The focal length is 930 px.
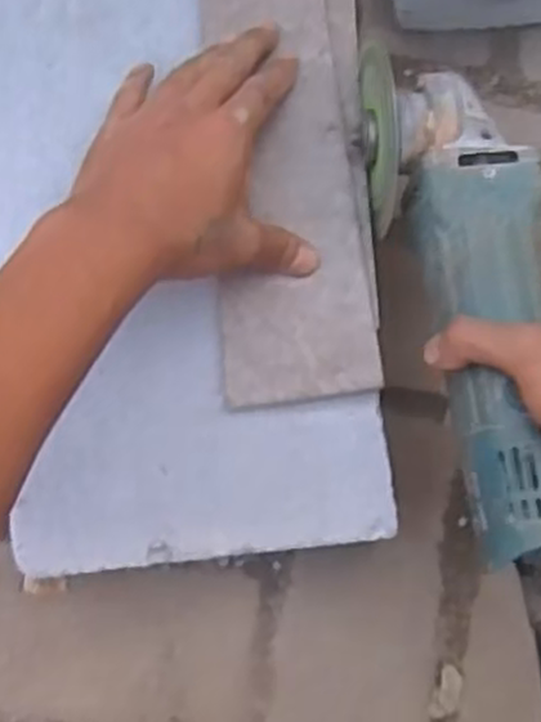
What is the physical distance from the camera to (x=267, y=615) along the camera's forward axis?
1.788 ft

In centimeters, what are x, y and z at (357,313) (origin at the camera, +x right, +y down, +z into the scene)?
(4.5, -2.5, 48.1)

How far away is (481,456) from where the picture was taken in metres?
0.431

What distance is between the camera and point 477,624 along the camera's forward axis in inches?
21.88

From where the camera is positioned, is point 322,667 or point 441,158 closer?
point 441,158

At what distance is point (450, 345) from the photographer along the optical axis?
429mm

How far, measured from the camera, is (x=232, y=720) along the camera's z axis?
1.757 feet

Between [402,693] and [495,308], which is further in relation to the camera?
[402,693]

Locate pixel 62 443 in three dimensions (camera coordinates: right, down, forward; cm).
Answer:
(-10.7, 4.2, 47.9)

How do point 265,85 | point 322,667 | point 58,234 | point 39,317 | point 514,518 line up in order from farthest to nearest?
1. point 322,667
2. point 265,85
3. point 514,518
4. point 58,234
5. point 39,317

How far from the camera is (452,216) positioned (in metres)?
0.446

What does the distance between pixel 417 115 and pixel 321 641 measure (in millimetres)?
300

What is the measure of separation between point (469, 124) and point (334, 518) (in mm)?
211

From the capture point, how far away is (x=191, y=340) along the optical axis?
19.11 inches

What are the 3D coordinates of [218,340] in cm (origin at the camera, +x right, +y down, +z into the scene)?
(-2.7, -1.1, 48.5)

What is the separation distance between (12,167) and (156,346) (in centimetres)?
12.4

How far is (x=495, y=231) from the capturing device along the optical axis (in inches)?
17.36

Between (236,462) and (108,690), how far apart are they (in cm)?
16.3

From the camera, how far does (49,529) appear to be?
18.58 inches

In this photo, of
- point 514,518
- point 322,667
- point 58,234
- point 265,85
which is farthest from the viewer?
point 322,667

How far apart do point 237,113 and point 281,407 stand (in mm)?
151

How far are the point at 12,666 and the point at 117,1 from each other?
37.6 cm

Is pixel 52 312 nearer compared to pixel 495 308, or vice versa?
pixel 52 312
